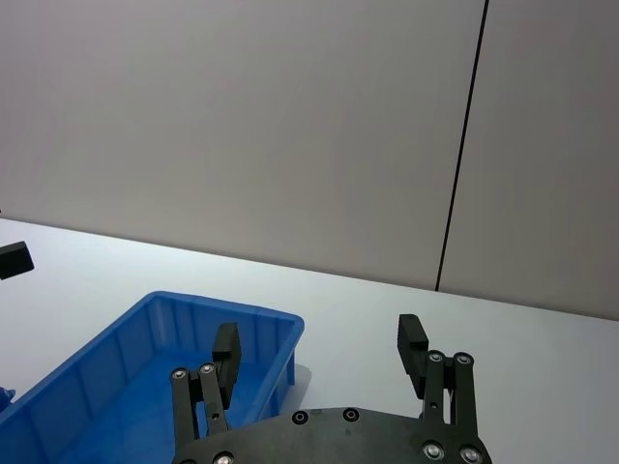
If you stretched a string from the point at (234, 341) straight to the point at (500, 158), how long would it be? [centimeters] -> 44.6cm
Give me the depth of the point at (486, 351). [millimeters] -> 450mm
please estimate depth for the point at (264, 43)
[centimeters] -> 51.7cm
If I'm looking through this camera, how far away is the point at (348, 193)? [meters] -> 0.560m
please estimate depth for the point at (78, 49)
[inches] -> 23.7in
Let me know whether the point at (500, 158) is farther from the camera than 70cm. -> Nope
